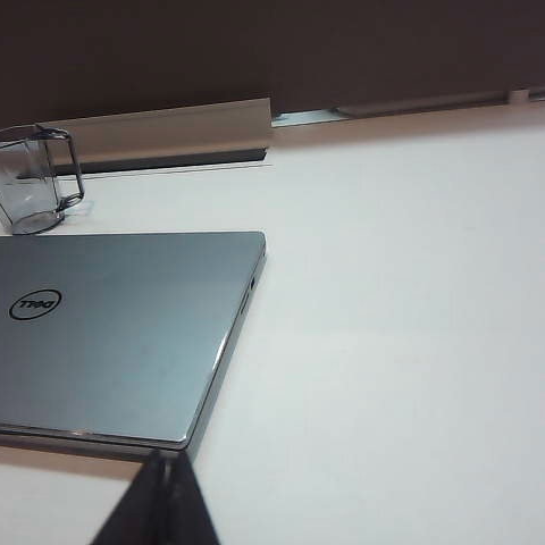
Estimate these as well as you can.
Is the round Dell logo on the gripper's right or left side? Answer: left
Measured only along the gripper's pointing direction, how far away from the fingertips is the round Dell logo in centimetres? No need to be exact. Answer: around 26cm
